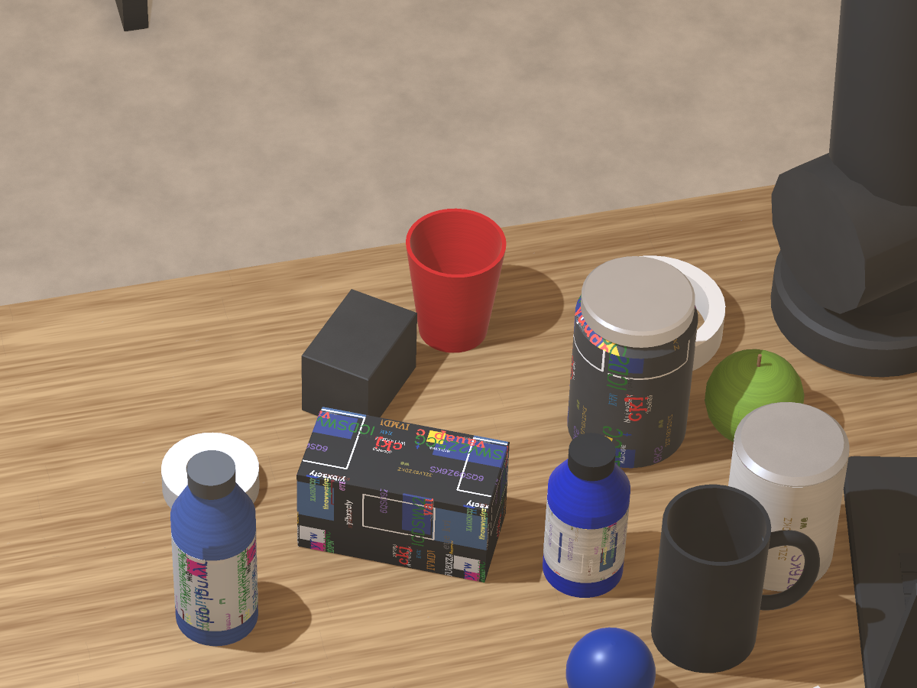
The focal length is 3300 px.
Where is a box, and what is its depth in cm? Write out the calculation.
Location: (402, 494)
Edges: (297, 473), (505, 514)
Span in pixels = √((505 − 297)² + (514 − 473)²) = 212 px
Real span ≈ 14.5 cm
Depth = focal length × real span ÷ span in pixels = 3300 × 14.5 ÷ 212 = 225.7 cm
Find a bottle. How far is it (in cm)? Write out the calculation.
Location: (214, 553)
Edges: (172, 549), (256, 546)
Span in pixels = √((256 − 172)² + (549 − 546)²) = 84 px
Real span ≈ 5.3 cm
Depth = focal length × real span ÷ span in pixels = 3300 × 5.3 ÷ 84 = 208.2 cm
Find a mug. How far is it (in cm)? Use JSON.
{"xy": [718, 577], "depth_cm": 204.9}
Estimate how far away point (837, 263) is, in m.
2.252
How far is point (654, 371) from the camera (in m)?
2.169
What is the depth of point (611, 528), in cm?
211.6
